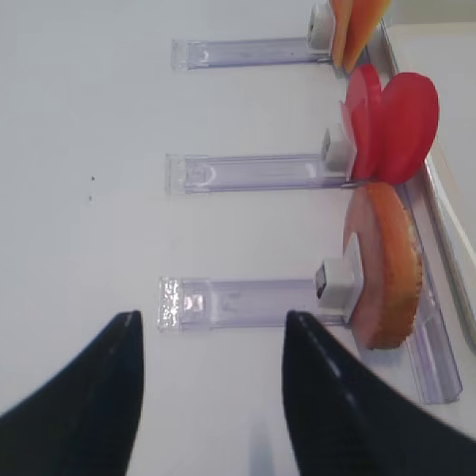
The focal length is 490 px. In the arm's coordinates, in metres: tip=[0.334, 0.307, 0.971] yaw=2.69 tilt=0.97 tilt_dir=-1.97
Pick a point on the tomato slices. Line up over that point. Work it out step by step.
Tomato slices: at (392, 125)
Going straight down, the gripper lands at: (240, 458)
Error right in the image ~ 0.118 m
Error up in the image ~ 0.199 m
Image right, in the arm's axes = (cos(yaw), sin(yaw)) = (cos(2.69), sin(2.69)) = (-0.900, 0.436)
Image up, in the arm's axes = (-sin(yaw), cos(yaw)) = (-0.436, -0.900)
Move = error right * image right + error up * image up = 0.118 * (-0.900, 0.436) + 0.199 * (-0.436, -0.900) = (-0.193, -0.128) m
Goal = tip + move = (0.334, 0.307) + (-0.193, -0.128) = (0.141, 0.179) m
Distance to move = sqrt((-0.193)**2 + (-0.128)**2) = 0.232 m
Lined up before the move (within 0.02 m)? 0.232 >= 0.02, so no
